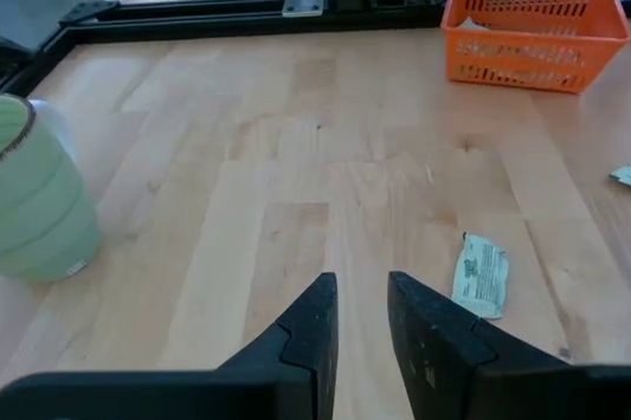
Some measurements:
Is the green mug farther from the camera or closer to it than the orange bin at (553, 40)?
closer
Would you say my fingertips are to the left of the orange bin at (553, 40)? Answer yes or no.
yes
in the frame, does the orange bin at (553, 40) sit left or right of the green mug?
right
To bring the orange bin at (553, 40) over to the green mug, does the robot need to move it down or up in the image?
down
